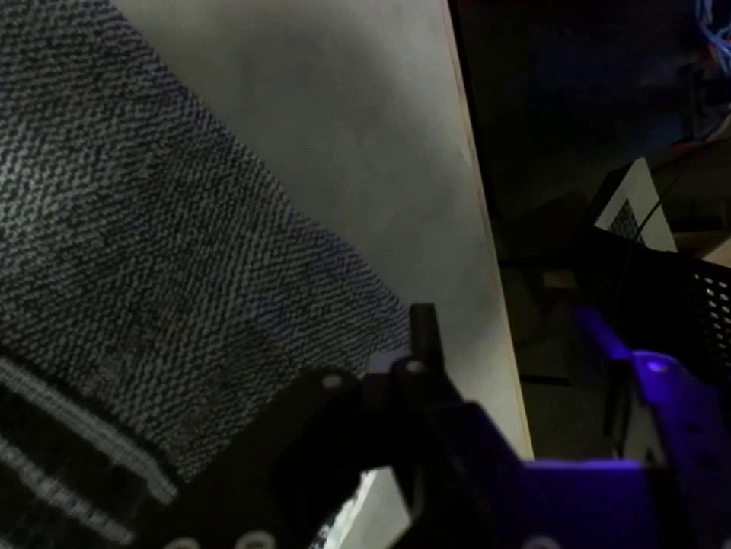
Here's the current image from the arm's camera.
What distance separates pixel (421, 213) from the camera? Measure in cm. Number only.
32.4
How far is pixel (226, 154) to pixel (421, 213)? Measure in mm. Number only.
124
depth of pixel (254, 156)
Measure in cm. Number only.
25.1
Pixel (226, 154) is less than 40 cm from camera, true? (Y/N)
Y
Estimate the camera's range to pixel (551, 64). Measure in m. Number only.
0.453
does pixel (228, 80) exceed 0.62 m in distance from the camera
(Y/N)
N
